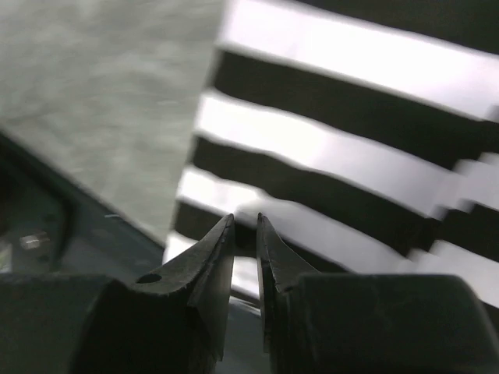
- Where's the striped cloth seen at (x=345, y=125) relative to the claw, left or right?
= right
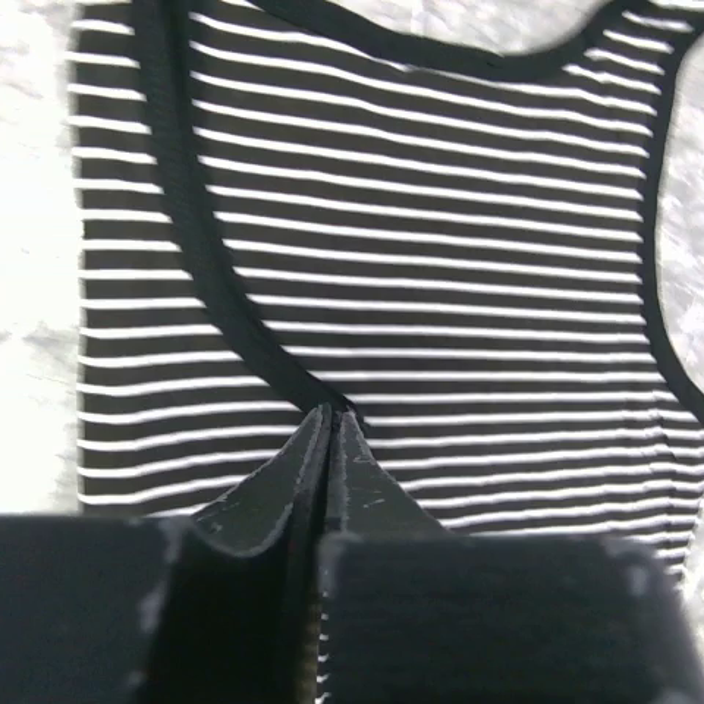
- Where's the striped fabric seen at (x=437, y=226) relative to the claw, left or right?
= right
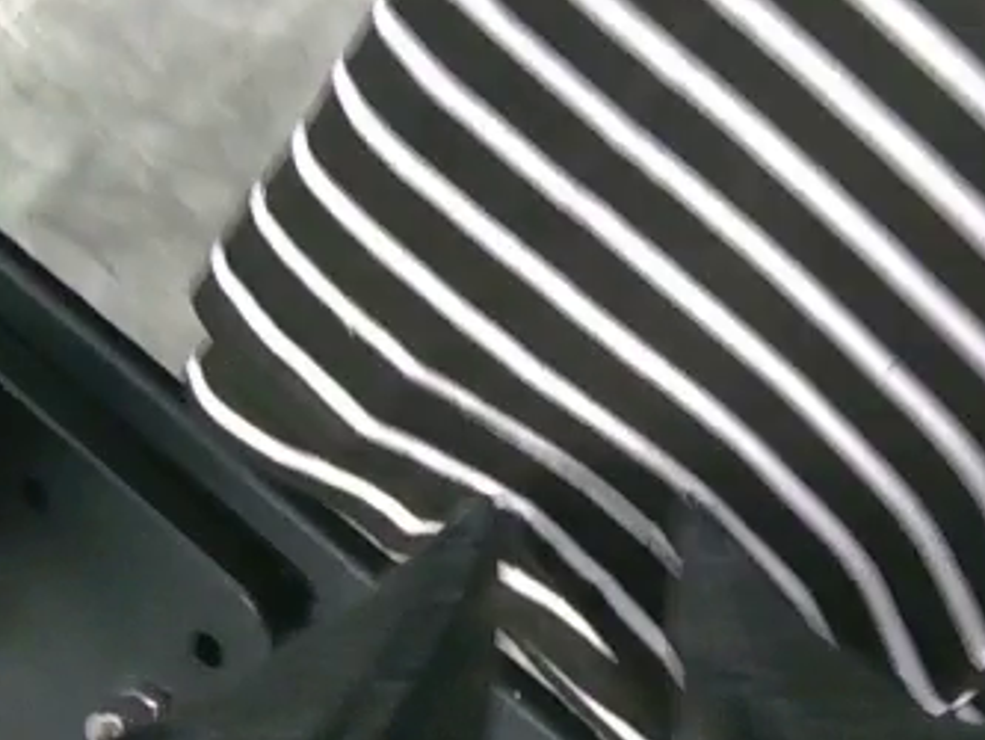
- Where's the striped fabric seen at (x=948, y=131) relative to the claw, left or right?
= right
